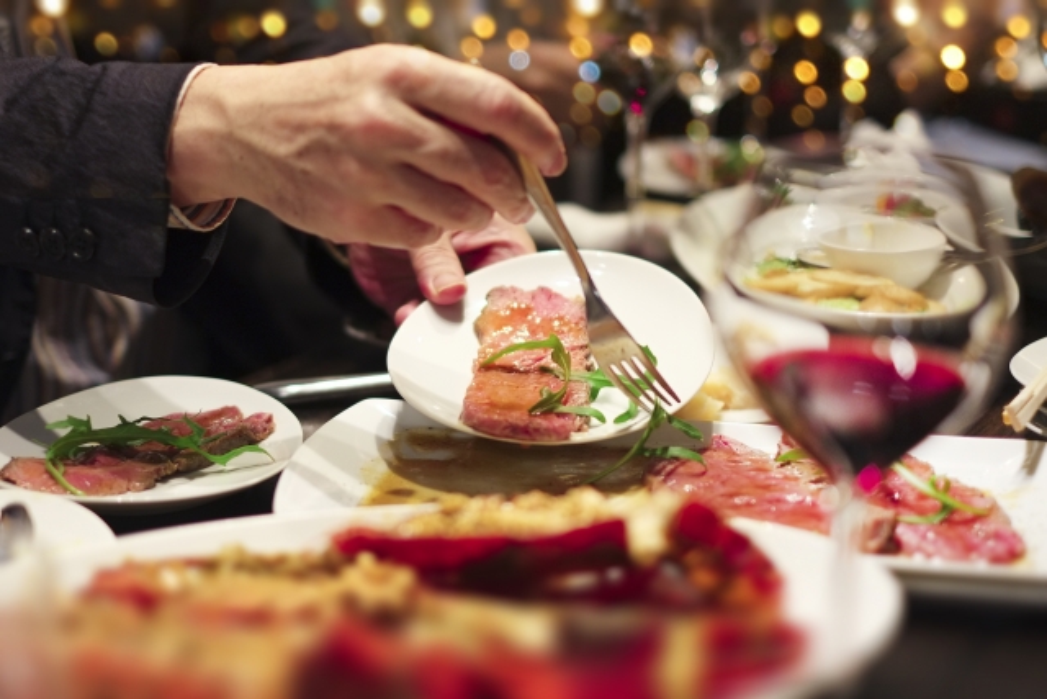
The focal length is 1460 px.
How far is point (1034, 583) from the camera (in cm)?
55.3
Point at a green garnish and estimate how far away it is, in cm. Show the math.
Position in the image: (128, 439)
Edge pixels: (48, 447), (264, 449)
Size in pixels = sqrt((264 - 48)^2 + (449 - 447)^2) = 216 px
Real size ≈ 10.3 cm
Depth = focal length * real size / size in pixels = 1460 * 10.3 / 216 = 69.6 cm
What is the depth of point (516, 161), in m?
0.648
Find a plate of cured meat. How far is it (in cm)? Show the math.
Position in the image: (545, 346)
Edge pixels: (391, 375), (709, 323)
Size in pixels = sqrt((709 - 391)^2 + (375 - 323)^2) = 322 px
Real size ≈ 16.8 cm
Depth = focal length * real size / size in pixels = 1460 * 16.8 / 322 = 76.2 cm
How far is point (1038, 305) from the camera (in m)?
0.830
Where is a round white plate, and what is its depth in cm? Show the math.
Position in the image: (619, 284)
Edge pixels: (390, 352), (707, 313)
Size in pixels = sqrt((707 - 390)^2 + (352 - 313)^2) = 319 px
Real size ≈ 17.1 cm
Depth = focal length * real size / size in pixels = 1460 * 17.1 / 319 = 78.3 cm
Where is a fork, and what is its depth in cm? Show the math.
Position in the image: (599, 315)
Edge pixels: (517, 154), (651, 410)
Size in pixels = sqrt((651 - 517)^2 + (410 - 154)^2) = 289 px
Real size ≈ 14.4 cm
Depth = focal length * real size / size in pixels = 1460 * 14.4 / 289 = 72.7 cm
